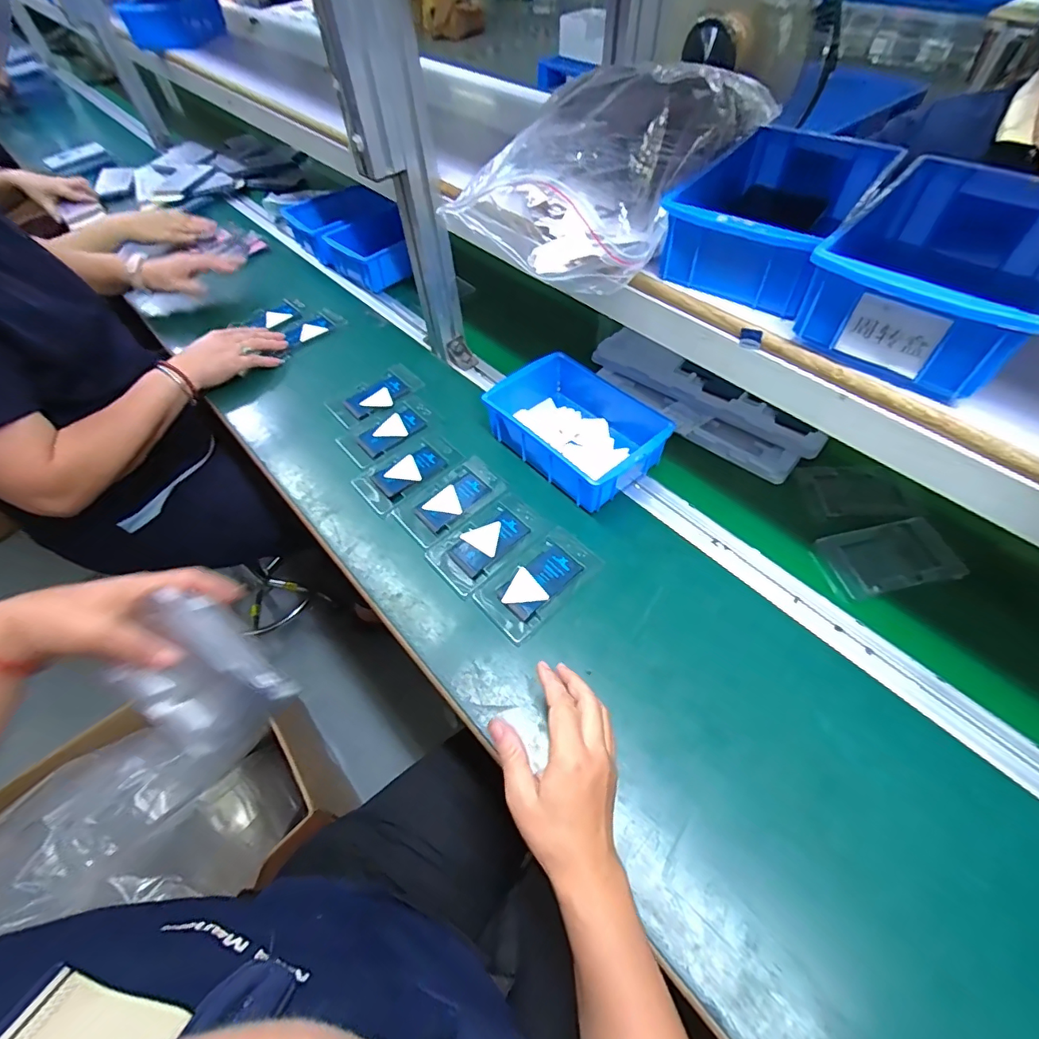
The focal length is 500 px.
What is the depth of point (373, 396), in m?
0.710
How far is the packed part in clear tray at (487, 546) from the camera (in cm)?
56.3
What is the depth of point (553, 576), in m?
0.526
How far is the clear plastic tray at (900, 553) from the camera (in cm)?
52.1
